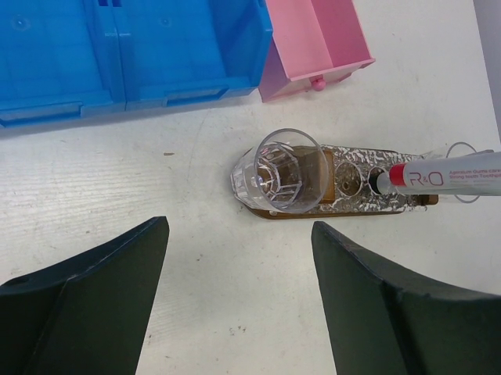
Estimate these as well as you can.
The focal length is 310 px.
Point to the pink square box, then give the depth in inches.
(314, 40), 18.5 inches
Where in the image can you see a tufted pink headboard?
There isn't a tufted pink headboard in this view.
Do you have the white toothpaste tube in sight?
yes
Find a blue compartmented bin. Give the pixel, then the depth in inches.
(156, 47), 14.6 inches
